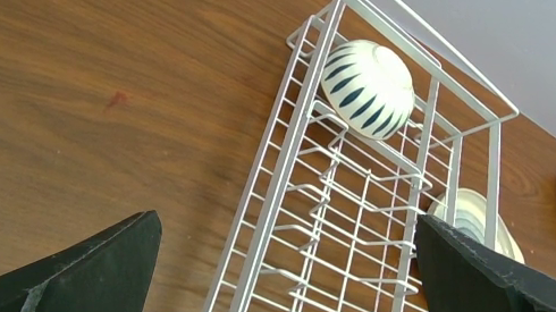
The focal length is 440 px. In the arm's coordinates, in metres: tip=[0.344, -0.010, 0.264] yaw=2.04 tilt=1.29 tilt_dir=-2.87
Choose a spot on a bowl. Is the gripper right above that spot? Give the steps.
Bowl: at (365, 85)
Spot straight below the gripper: (111, 282)
Gap right in the image ≈ 0.177 m
Gap up in the image ≈ 0.183 m
Image right, in the arm's axes = (cos(yaw), sin(yaw)) = (cos(2.04), sin(2.04)) = (-0.452, 0.892)
Image up, in the arm's axes = (-sin(yaw), cos(yaw)) = (-0.892, -0.452)
Move = gap right · image right + gap up · image up = 0.177 · (-0.452, 0.892) + 0.183 · (-0.892, -0.452) = (-0.243, 0.075) m
Goal = tip + move = (0.344, -0.010) + (-0.243, 0.075) = (0.101, 0.065) m
Distance to move = √((-0.243)² + 0.075²) = 0.254 m
Lined up (within 0.02 m)? 0.254 ≥ 0.02, so no
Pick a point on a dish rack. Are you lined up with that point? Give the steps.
Dish rack: at (336, 246)
Spot straight below the gripper: (111, 282)
Gap right in the image ≈ 0.221 m
Gap up in the image ≈ 0.051 m
Image right, in the arm's axes = (cos(yaw), sin(yaw)) = (cos(2.04), sin(2.04)) = (-0.452, 0.892)
Image up, in the arm's axes = (-sin(yaw), cos(yaw)) = (-0.892, -0.452)
Move = gap right · image right + gap up · image up = 0.221 · (-0.452, 0.892) + 0.051 · (-0.892, -0.452) = (-0.145, 0.174) m
Goal = tip + move = (0.344, -0.010) + (-0.145, 0.174) = (0.199, 0.164) m
Distance to move = √((-0.145)² + 0.174²) = 0.226 m
Lined up (within 0.02 m)? 0.226 ≥ 0.02, so no
